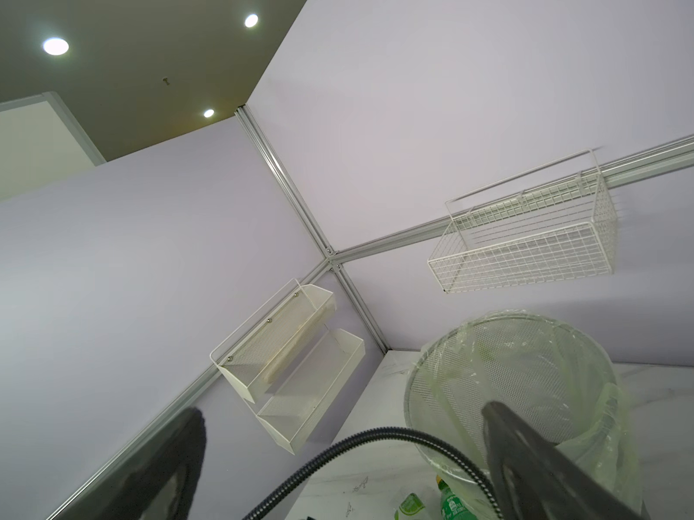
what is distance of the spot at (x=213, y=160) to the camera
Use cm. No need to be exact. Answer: Roughly 85 centimetres from the viewpoint.
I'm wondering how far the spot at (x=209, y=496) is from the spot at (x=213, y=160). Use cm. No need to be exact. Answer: The distance is about 82 centimetres.
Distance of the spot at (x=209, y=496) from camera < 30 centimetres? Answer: no
